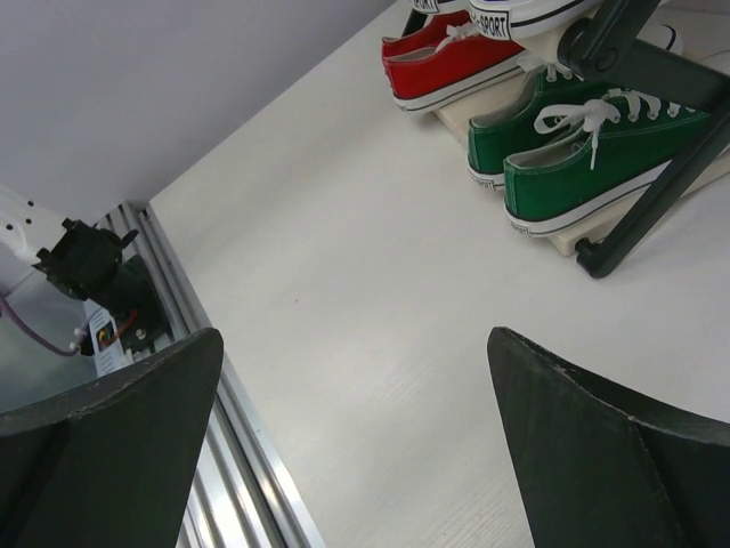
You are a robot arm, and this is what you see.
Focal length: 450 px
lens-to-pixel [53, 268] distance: 0.533 m.
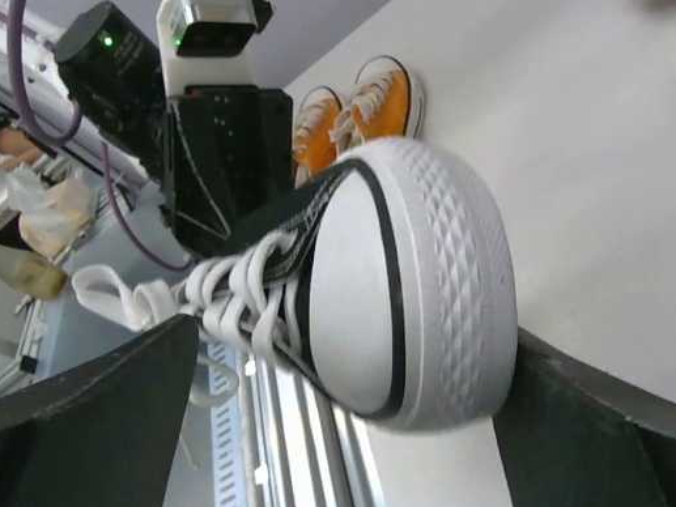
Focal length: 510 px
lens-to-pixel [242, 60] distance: 0.326 m.
